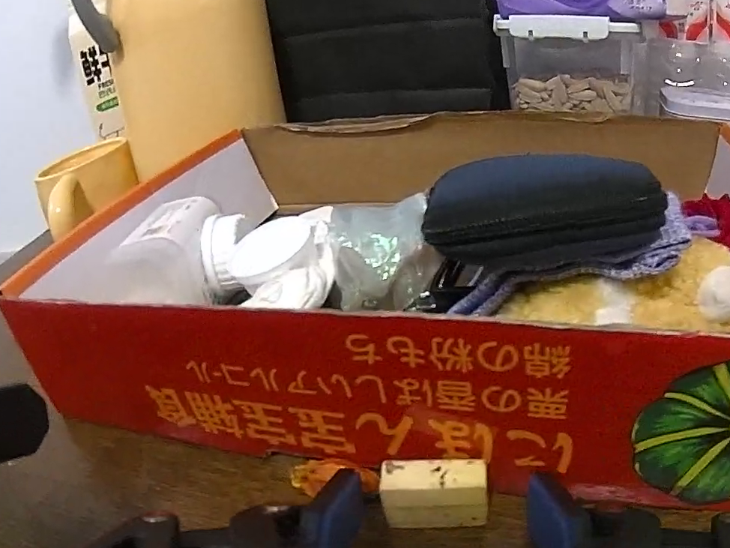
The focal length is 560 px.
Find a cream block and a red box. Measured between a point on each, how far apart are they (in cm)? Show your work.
Cream block: at (434, 492), depth ≈ 15.7 cm
Red box: at (369, 386), depth ≈ 15.8 cm
Offset in the image plane ≈ 3.6 cm
Depth offset = 15.8 - 15.7 = 0.1 cm
Total distance = sqrt(offset in the image plane^2 + depth offset^2) = sqrt(3.6^2 + 0.1^2) = 3.6 cm
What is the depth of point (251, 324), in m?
0.153
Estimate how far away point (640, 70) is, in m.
0.389
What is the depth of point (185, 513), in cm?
18.0
